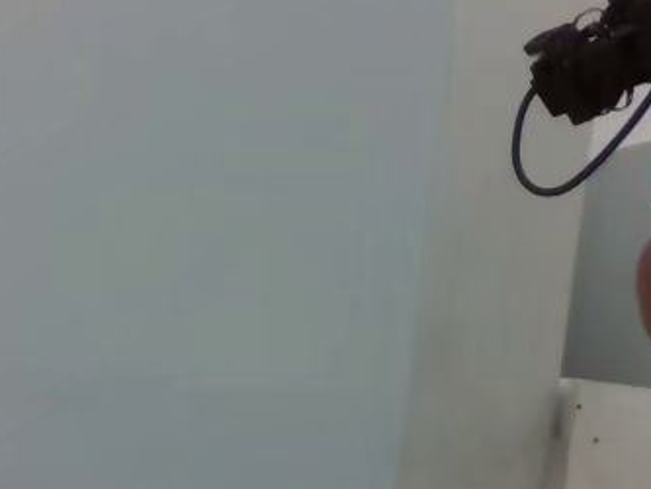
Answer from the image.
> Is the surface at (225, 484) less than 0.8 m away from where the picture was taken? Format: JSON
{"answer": true}
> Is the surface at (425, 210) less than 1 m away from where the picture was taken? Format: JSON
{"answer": true}
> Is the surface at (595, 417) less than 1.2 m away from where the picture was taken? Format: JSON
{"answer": false}
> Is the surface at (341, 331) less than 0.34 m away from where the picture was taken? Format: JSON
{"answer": false}
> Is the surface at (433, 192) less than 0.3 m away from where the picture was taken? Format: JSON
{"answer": false}
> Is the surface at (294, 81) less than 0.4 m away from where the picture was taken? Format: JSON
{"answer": false}
